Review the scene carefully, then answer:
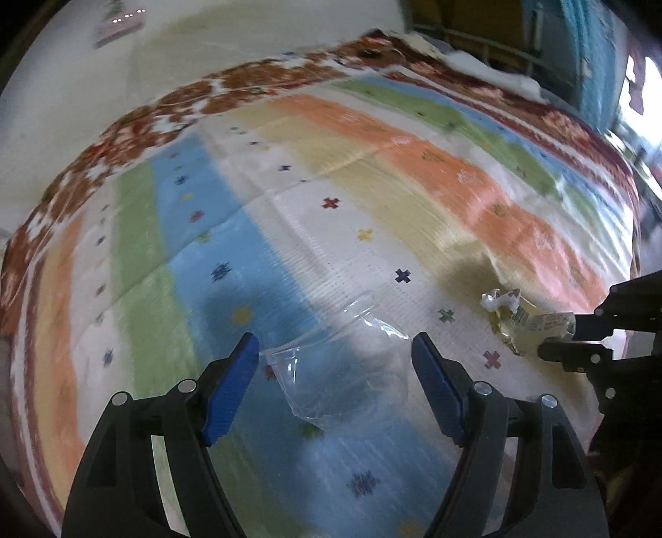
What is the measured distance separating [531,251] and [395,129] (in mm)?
308

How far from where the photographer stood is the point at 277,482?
138 mm

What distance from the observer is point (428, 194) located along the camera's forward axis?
0.941 ft

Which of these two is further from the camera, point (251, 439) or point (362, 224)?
point (362, 224)

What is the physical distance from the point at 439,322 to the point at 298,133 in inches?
14.94

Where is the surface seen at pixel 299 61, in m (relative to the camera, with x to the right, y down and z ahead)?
(-0.120, -0.722, 0.633)

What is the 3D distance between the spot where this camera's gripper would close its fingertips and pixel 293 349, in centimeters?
8.1

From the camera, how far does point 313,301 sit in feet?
0.729

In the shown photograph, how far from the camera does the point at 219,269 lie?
0.247 m

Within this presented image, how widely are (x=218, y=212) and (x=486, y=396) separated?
0.324m

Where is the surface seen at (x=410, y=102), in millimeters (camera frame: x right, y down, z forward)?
(176, -398, 477)

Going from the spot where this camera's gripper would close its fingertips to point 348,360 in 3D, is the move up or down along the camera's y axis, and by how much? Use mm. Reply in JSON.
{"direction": "down", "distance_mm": 33}

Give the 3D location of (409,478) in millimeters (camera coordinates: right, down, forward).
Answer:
(54, 148, 134)

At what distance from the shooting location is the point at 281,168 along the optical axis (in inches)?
13.06

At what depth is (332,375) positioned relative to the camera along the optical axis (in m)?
0.186

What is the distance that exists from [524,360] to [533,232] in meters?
0.179

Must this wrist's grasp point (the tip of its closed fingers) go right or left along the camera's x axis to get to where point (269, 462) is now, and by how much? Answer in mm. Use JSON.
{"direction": "left", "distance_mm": 48}

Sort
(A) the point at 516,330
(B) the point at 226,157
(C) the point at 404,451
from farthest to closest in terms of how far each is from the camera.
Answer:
(B) the point at 226,157 > (A) the point at 516,330 > (C) the point at 404,451

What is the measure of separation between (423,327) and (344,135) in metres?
0.335

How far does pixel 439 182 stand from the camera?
0.300 meters

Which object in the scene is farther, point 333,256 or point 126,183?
point 126,183

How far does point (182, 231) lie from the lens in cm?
28.5

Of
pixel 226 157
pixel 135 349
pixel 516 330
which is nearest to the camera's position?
pixel 516 330

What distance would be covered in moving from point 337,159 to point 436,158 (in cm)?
15.0

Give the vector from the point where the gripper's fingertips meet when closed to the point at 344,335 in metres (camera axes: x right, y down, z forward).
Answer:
(0.008, 0.016, 0.072)

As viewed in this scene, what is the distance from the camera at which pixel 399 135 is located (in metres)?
0.378
